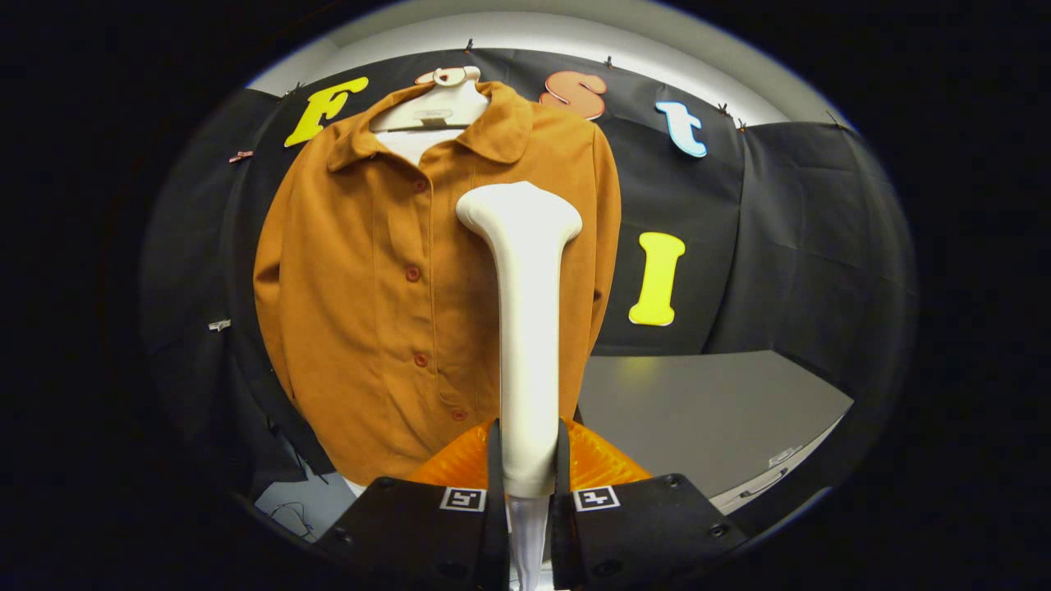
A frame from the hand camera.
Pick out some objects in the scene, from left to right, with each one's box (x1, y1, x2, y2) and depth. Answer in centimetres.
1. brown button-up shirt: [254, 81, 621, 484], 24.5 cm
2. yellow letter: [629, 232, 685, 326], 77.1 cm

